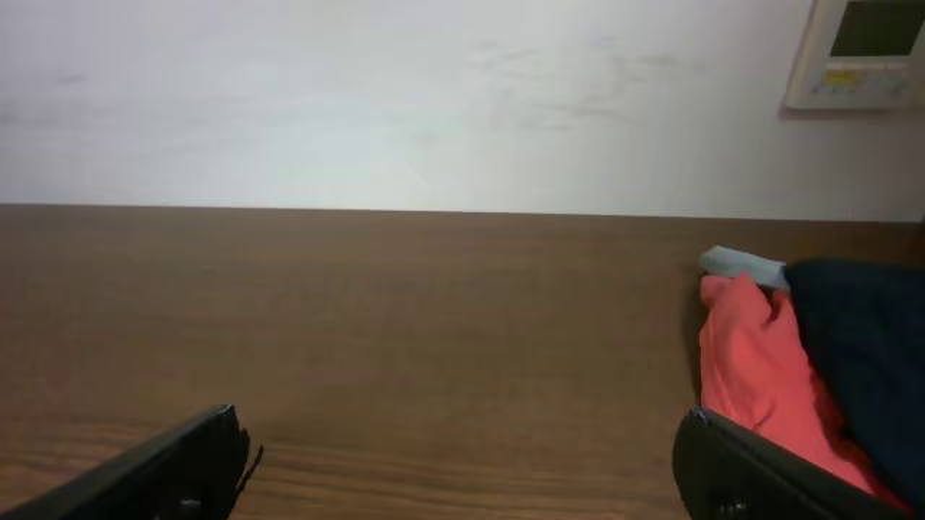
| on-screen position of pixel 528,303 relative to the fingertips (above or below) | above |
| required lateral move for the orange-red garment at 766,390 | right |
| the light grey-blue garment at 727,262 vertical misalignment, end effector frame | down by 11.1 cm |
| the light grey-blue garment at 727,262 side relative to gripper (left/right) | right |
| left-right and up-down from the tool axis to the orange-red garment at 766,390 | right by 20.0 cm, down by 13.3 cm |
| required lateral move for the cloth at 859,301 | right |
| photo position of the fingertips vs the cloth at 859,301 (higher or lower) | lower |
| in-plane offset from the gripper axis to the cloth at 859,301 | right by 29.0 cm, down by 9.7 cm |
